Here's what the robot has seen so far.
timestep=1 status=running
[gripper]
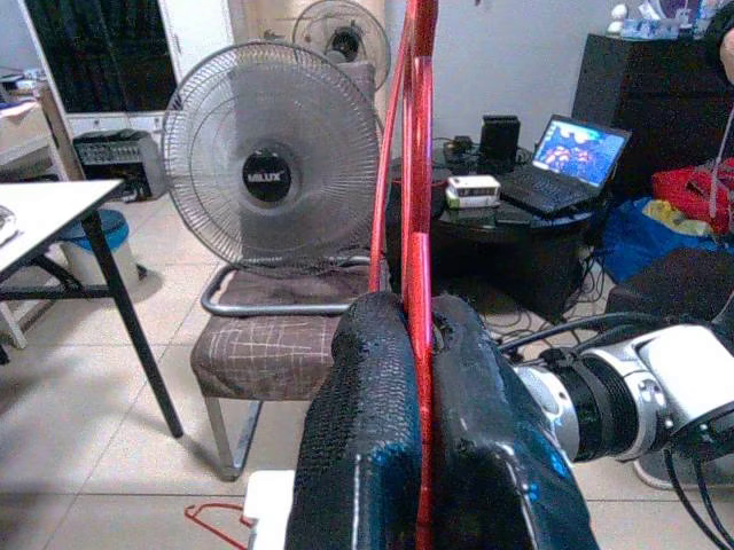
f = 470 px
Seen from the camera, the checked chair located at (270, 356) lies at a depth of 96.8 centimeters.
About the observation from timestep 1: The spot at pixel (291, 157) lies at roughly 87.7 centimeters from the camera.
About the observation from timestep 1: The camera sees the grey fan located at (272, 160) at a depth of 85.9 centimeters.
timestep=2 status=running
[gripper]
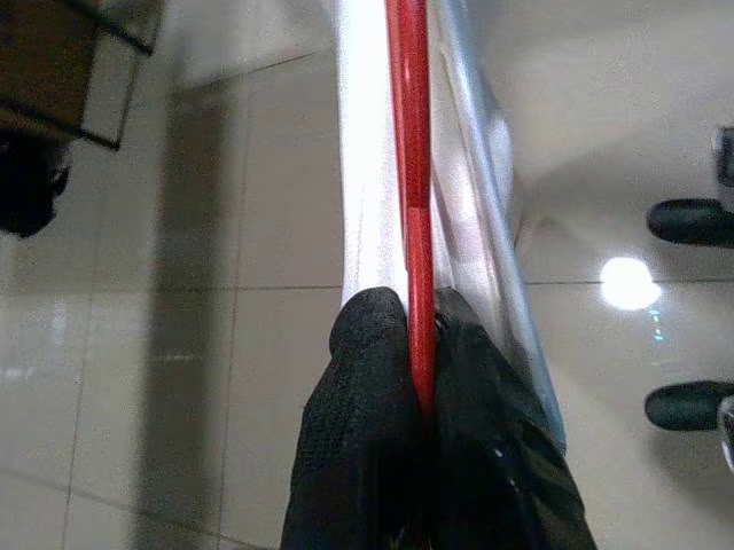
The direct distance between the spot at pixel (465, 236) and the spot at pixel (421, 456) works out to 6.2 centimeters.
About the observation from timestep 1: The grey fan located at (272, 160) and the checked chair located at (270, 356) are 39.8 centimeters apart.
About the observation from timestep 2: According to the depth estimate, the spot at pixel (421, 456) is 6.0 centimeters from the camera.
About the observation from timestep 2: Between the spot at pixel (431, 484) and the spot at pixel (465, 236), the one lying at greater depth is the spot at pixel (465, 236).
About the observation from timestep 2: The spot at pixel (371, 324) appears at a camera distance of 7.9 centimeters.
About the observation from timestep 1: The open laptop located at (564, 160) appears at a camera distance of 161.1 centimeters.
